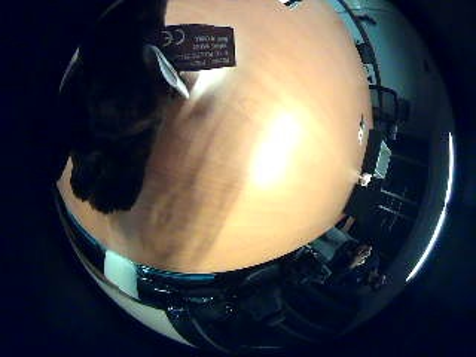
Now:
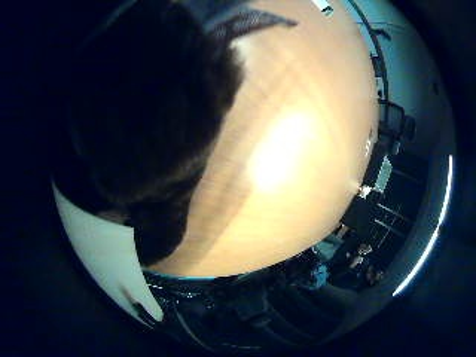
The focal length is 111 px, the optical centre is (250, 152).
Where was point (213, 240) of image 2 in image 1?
[211, 234]
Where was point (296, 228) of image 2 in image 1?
[295, 221]
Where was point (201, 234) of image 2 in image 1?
[199, 229]
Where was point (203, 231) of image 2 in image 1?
[200, 226]
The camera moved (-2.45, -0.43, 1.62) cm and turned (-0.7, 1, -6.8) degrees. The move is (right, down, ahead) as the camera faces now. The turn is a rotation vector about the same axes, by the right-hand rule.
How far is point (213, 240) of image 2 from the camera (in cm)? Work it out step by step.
In image 1: (211, 234)
Lens distortion: too large to triangulate
Depth ≈ 11.7 cm
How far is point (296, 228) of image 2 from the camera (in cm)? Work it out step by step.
In image 1: (295, 221)
Lens distortion: too large to triangulate
Depth ≈ 22.4 cm
